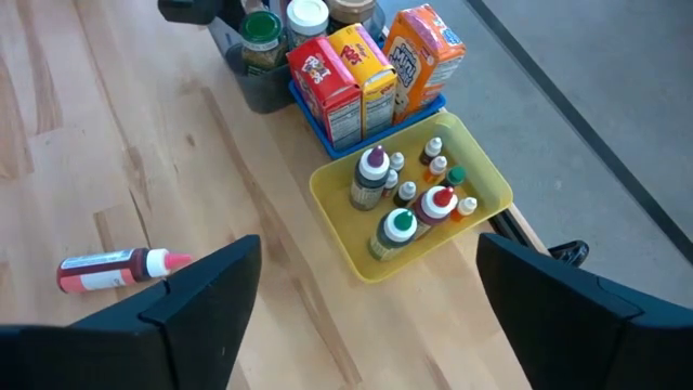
Are my fingertips within 0.1 metres of the yellow bin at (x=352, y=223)?
No

Distance the end effector must still advance to draw even with the purple-capped bottle?
About 0.218 metres

